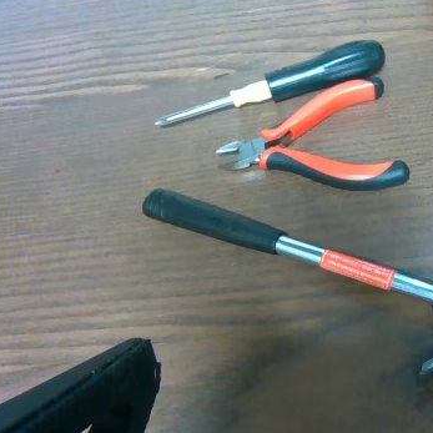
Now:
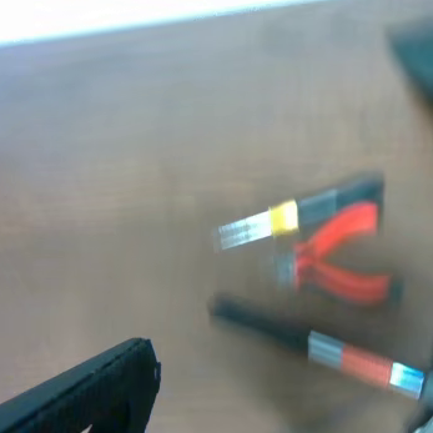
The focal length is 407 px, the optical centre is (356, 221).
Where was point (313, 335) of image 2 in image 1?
[283, 240]
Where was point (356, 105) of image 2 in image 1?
out of view
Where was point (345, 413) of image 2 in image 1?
[327, 336]
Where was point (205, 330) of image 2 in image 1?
[137, 233]
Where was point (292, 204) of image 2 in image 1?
[262, 81]
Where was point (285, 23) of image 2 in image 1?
out of view
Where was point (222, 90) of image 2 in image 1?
out of view
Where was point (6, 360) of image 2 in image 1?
out of view
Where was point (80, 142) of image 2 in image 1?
[0, 29]
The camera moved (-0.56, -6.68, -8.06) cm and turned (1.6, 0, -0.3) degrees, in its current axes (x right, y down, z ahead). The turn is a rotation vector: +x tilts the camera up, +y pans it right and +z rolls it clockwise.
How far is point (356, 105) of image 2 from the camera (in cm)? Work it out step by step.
Match in image 1: out of view, so can't triangulate
Depth ~ 41.0 cm
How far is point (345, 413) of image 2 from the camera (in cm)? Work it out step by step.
Match in image 1: (327, 336)
Lens distortion: small
With the camera's turn undone = (327, 336) rotated by (-1.6, 0, 0.3) degrees = (326, 348)
Parallax in y = 348 - 413 = -65 px
Pixels from centre = 348 - 221 = 127 px
Depth = (focal length * move down - pixels from centre * move ahead) / parallax = (407 * (-6.68) - 127 * (-8.06)) / (-65) = (-2718.76 - (-1023.62)) / (-65) = -1695.14 / (-65) = 26.1 cm
